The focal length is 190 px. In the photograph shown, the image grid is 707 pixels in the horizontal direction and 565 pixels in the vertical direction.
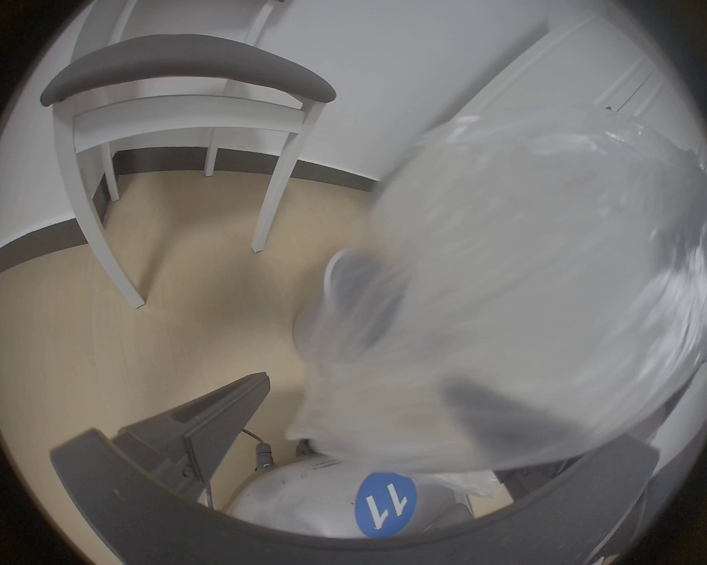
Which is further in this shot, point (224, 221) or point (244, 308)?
point (224, 221)

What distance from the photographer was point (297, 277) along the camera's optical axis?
548 millimetres

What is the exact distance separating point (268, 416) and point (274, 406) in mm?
27

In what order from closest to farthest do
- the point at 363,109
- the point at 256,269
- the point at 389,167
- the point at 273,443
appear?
the point at 273,443 → the point at 256,269 → the point at 363,109 → the point at 389,167

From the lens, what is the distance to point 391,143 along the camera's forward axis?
830 mm

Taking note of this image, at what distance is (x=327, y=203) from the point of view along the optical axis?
32.38 inches

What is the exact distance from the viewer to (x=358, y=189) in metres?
1.071

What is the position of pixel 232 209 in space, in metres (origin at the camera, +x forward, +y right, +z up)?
(0.520, -0.387, 0.234)

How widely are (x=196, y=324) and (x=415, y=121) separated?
3.844 ft

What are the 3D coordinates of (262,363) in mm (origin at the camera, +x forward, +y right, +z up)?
(384, -205, -181)

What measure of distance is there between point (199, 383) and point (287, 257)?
406 mm

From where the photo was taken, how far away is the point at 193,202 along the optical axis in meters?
0.447

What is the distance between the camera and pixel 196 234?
16.44 inches

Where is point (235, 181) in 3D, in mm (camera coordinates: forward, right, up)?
(579, -432, 374)

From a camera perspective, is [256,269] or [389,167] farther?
[389,167]

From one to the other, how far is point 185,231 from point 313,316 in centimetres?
43.7

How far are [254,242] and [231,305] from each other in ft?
0.597

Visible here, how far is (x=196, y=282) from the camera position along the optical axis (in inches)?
14.72

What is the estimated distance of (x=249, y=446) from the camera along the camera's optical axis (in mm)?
279

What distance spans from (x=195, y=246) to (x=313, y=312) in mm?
376

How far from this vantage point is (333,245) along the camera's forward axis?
0.705m

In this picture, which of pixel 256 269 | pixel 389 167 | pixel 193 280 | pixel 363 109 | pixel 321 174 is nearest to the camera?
pixel 193 280

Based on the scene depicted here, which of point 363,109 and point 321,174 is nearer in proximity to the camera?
point 363,109
